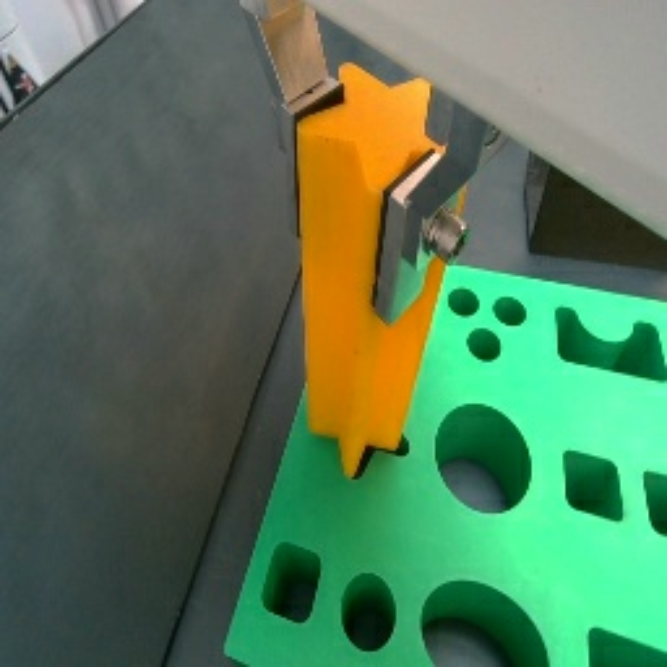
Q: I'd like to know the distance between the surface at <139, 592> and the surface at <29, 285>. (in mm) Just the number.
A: 148
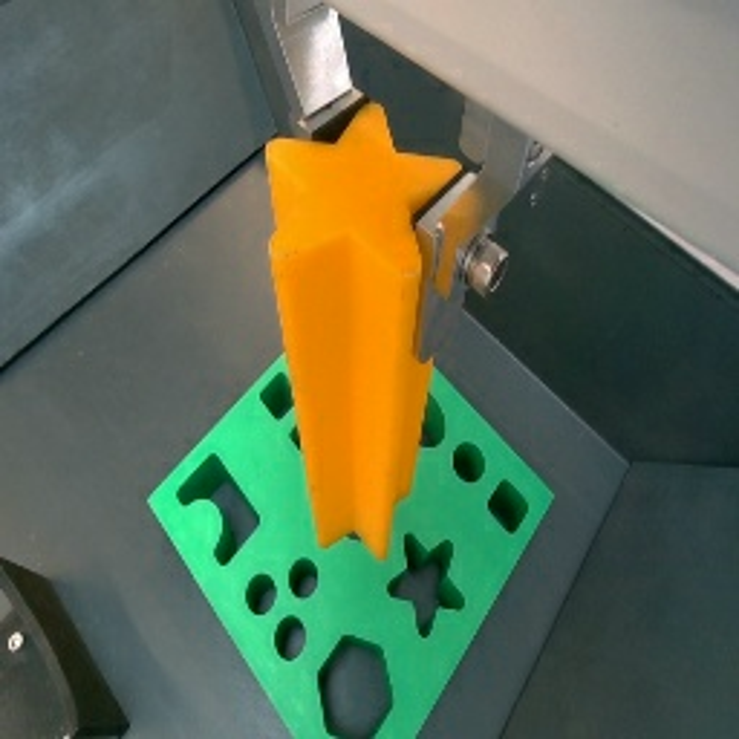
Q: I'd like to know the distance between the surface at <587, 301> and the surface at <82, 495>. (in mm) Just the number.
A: 467
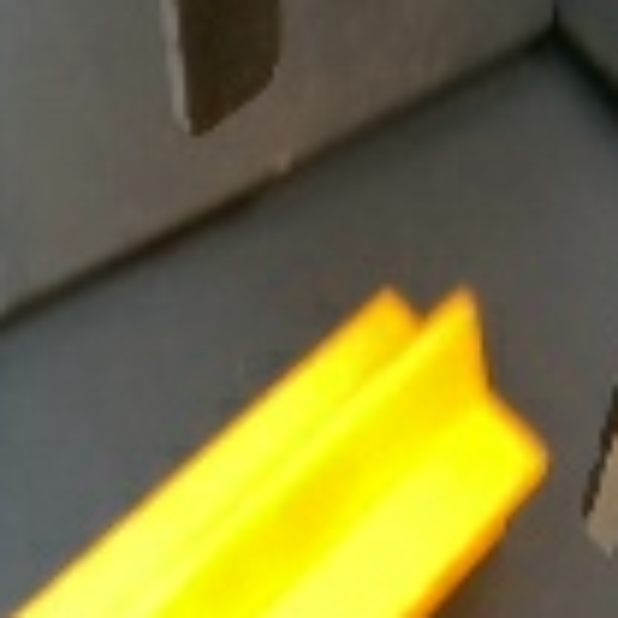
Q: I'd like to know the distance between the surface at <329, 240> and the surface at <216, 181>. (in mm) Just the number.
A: 37
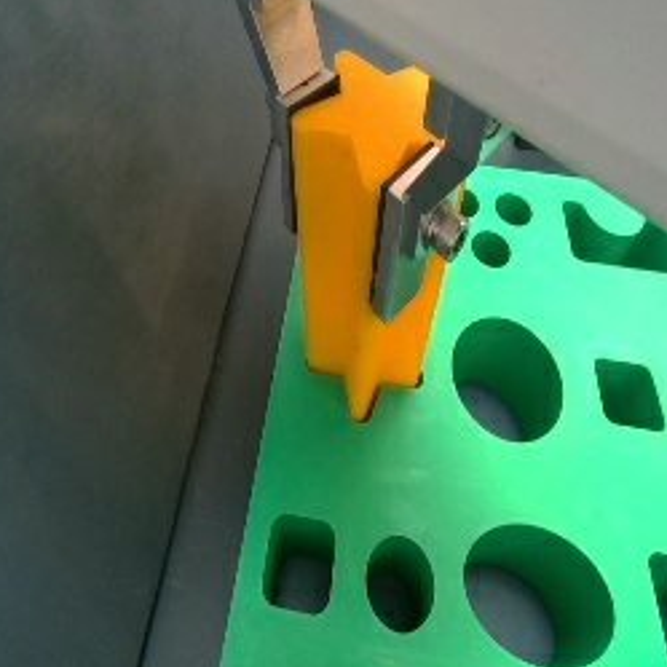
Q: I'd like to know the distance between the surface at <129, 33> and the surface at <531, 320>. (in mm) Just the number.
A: 277
